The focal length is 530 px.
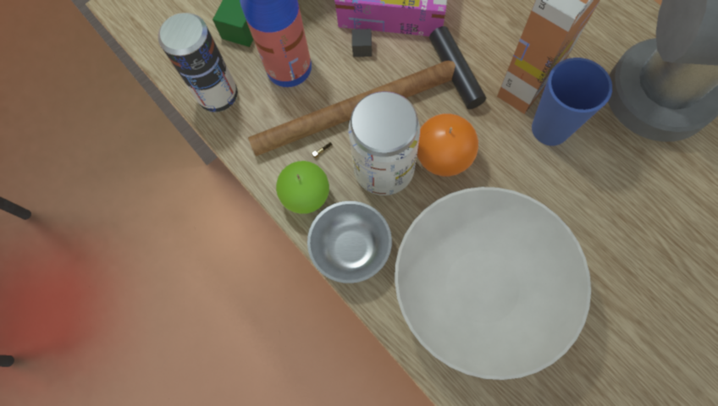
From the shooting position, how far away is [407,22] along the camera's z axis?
0.68 meters

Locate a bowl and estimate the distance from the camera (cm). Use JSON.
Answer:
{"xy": [349, 242], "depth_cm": 61.7}

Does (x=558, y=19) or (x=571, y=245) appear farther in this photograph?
(x=571, y=245)

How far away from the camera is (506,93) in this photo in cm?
65.2

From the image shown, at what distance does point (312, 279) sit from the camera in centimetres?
135.1

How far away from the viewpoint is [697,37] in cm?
48.6

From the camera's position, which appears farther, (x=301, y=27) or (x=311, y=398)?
(x=311, y=398)

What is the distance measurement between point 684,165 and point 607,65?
0.508ft

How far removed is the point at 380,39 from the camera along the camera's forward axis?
2.316 feet

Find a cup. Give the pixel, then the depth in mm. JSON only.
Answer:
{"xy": [574, 91], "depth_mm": 611}

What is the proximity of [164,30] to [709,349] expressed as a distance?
2.194 ft

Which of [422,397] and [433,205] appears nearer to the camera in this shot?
[433,205]

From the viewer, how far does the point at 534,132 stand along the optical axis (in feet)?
2.12

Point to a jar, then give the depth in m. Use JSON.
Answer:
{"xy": [383, 142], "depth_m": 0.520}

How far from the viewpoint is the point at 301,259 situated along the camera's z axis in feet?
4.49

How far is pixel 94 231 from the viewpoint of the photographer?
1.42 m

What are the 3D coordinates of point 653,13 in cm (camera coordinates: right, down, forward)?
(38.6, -24.8, 70.1)

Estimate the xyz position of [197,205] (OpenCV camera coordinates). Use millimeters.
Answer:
(-431, 6, 1428)

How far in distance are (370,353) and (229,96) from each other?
2.687 ft

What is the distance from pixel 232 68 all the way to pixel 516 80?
1.179 ft
